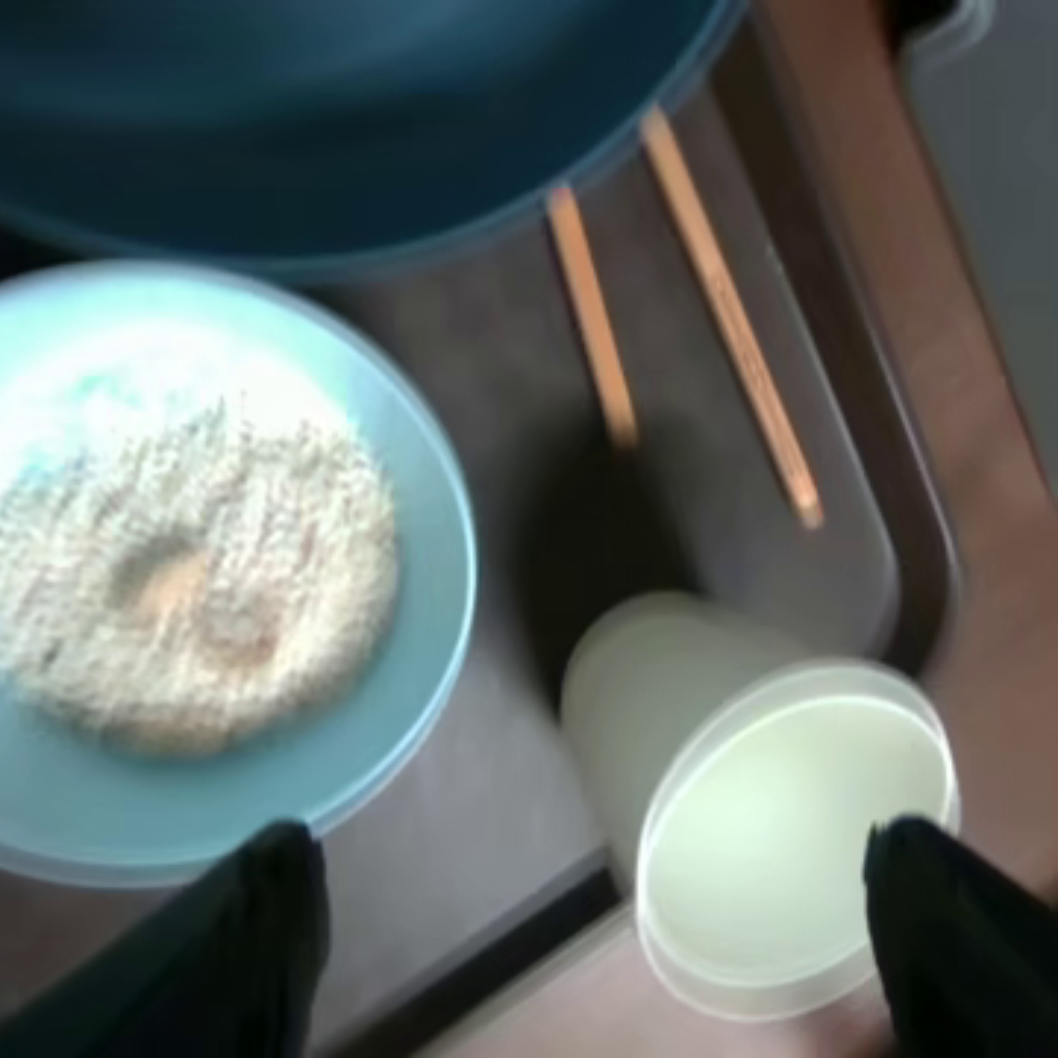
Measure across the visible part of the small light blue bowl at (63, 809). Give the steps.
Physical size ≈ 12.1 cm
Opposite edges: (124, 263), (124, 886)
Size in pixels = 886 − 263 = 623 px
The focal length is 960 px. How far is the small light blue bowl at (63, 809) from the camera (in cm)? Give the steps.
Distance from the camera = focal length × physical size ÷ size in pixels = 960 × 12.1 ÷ 623 = 18.6 cm
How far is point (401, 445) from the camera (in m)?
0.207
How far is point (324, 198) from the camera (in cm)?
18.7
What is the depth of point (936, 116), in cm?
25.6
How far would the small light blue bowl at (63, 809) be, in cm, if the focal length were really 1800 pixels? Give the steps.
Distance from the camera = focal length × physical size ÷ size in pixels = 1800 × 12.1 ÷ 623 = 35.0 cm
